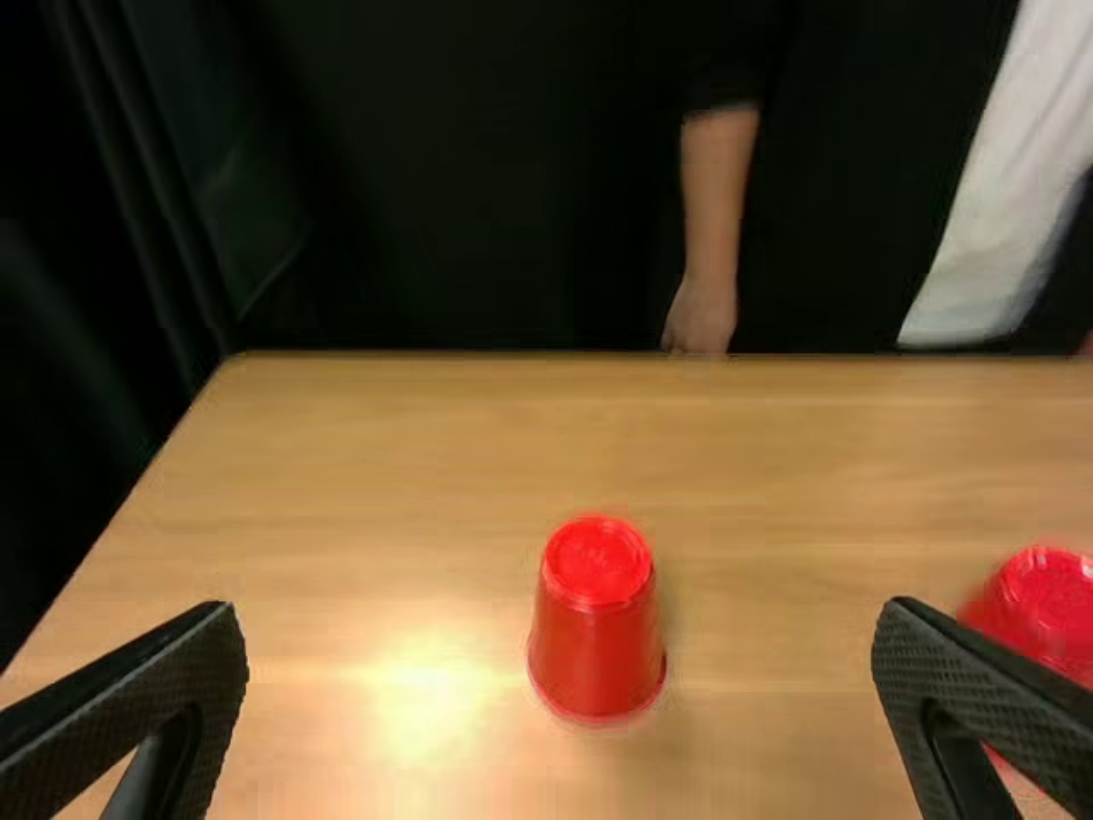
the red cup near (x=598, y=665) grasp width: 7.2 cm.
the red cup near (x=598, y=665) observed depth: 38.0 cm.
